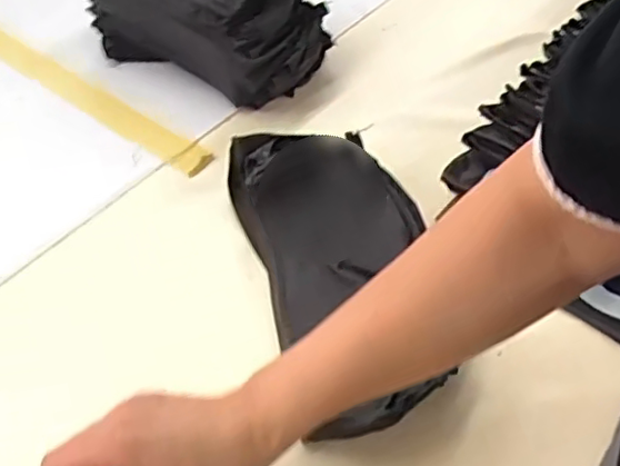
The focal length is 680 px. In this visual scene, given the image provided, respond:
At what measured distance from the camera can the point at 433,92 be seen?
0.79 meters

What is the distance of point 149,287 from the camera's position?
56.2cm

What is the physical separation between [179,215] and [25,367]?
18.1 centimetres

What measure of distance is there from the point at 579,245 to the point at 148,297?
1.123 feet

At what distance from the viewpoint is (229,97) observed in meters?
0.74

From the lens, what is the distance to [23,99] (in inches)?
25.61

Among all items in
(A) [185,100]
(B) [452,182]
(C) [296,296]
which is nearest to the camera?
(C) [296,296]

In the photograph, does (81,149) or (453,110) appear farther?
(453,110)

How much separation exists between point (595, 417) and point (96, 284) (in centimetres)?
39.8

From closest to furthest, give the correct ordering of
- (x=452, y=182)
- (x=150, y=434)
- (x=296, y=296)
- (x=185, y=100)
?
(x=150, y=434), (x=296, y=296), (x=452, y=182), (x=185, y=100)

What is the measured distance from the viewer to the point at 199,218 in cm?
61.1

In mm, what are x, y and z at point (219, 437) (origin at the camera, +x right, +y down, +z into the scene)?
(-50, 111, 374)

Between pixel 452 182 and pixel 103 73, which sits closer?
pixel 452 182

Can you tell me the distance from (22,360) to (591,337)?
0.44 m

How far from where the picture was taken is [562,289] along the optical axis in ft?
1.25

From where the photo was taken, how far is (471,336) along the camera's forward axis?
1.259 ft

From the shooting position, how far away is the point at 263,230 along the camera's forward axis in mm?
557

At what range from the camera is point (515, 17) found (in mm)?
996

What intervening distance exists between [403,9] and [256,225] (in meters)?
0.49

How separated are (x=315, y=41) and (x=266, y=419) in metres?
0.47

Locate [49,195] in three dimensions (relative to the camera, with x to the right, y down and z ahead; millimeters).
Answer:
(-253, -37, 645)

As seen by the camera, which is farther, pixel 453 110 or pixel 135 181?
pixel 453 110

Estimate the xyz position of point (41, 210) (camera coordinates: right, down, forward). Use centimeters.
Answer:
(-26.1, -2.2, 64.5)
